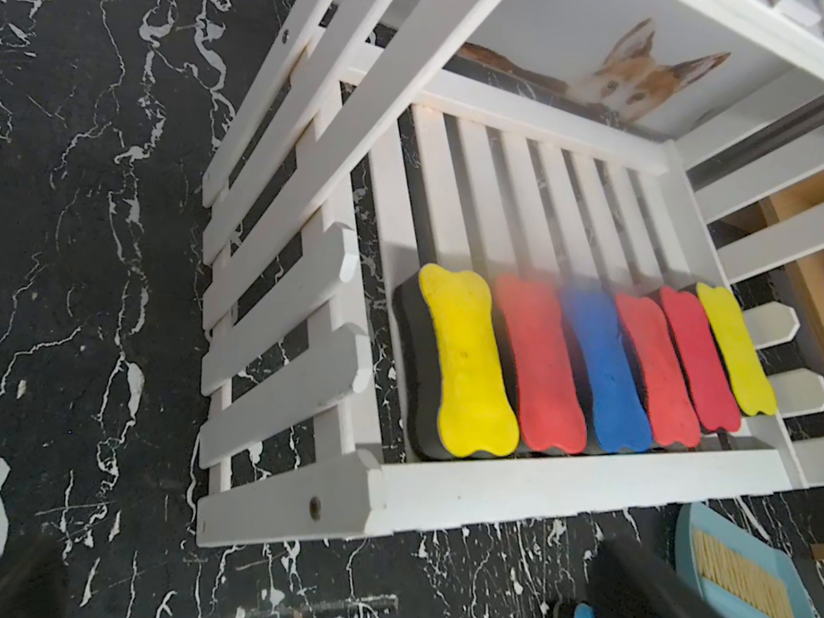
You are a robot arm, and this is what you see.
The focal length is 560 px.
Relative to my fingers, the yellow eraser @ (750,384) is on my right.
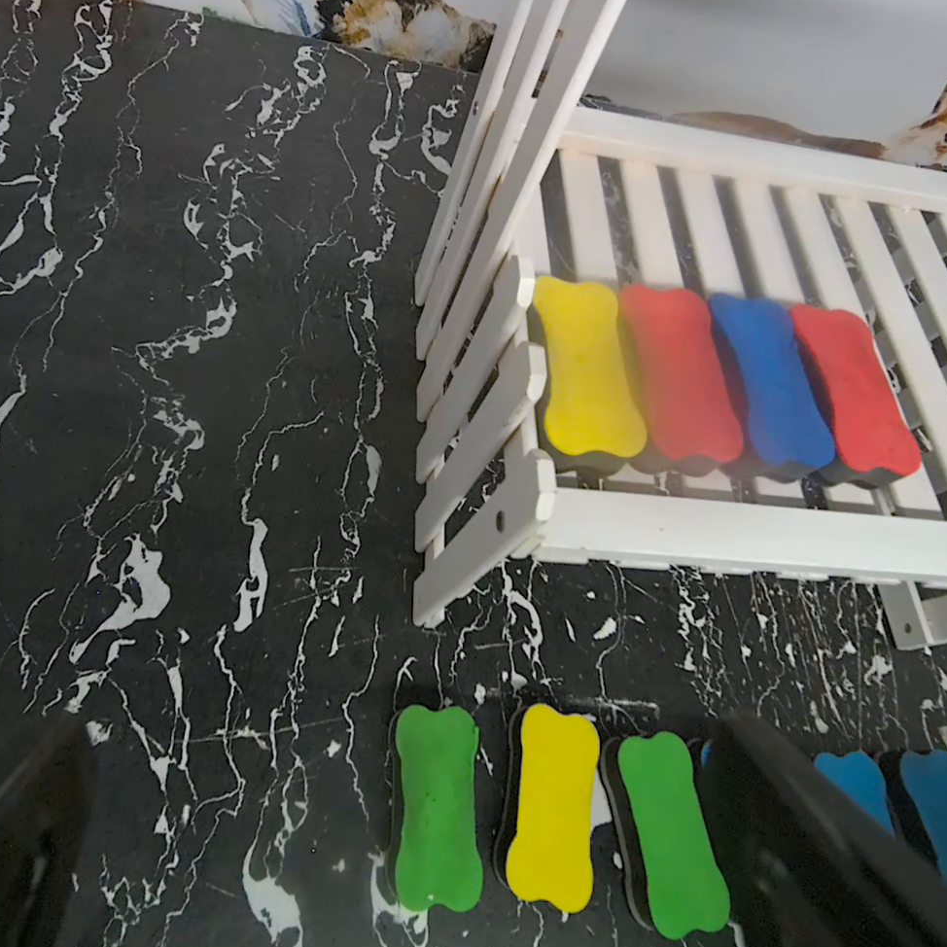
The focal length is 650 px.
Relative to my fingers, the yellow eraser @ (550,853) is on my right.
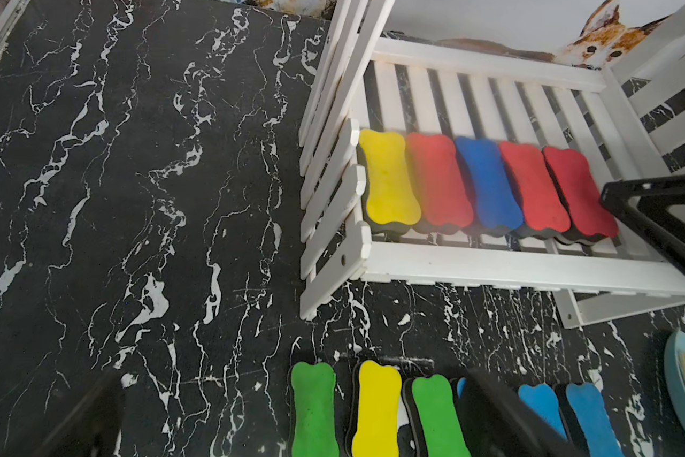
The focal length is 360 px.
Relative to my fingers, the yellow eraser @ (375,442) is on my right.
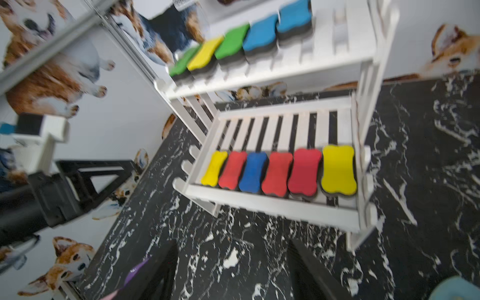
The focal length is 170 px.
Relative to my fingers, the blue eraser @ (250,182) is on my right.
